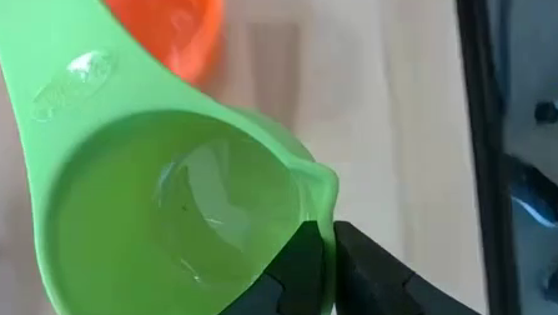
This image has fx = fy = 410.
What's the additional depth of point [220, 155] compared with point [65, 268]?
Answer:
around 21 millimetres
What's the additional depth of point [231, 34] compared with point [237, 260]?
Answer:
around 114 millimetres
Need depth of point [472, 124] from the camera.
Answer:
around 252 millimetres
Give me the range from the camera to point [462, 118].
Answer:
around 253 millimetres
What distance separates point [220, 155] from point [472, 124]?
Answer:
around 187 millimetres
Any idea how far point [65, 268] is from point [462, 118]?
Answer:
around 232 millimetres
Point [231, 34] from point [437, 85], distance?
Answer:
around 131 millimetres
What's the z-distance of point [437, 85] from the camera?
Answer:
around 253 millimetres
